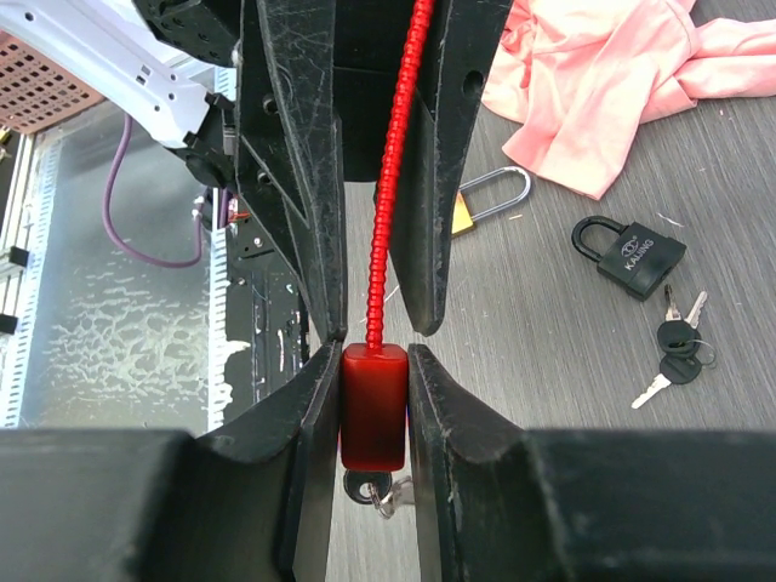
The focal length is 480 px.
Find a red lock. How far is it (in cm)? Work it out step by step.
Pixel: (376, 372)
Edge pixels: (374, 348), (374, 471)
Size in pixels = 471 - 348 = 123 px
True size ≈ 3.3 cm
Distance = focal length · true size / size in pixels = 480 · 3.3 / 123 = 12.9 cm
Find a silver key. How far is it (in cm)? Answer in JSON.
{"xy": [661, 382], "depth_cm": 39.0}
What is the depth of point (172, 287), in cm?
63.1
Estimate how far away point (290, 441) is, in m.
0.07
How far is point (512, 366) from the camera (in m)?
0.44
